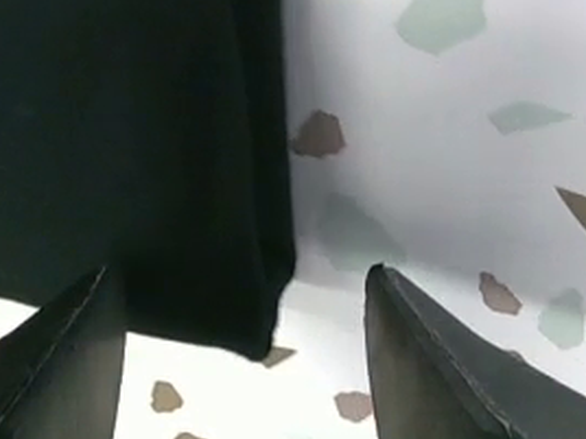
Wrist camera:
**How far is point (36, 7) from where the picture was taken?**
Somewhere near 15 cm.

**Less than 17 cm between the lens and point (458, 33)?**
yes

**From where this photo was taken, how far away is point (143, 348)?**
Approximately 20 cm.

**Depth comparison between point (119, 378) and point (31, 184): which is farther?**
Farther: point (31, 184)

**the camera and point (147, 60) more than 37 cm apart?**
no

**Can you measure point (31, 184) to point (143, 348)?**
I'd say 5 cm.

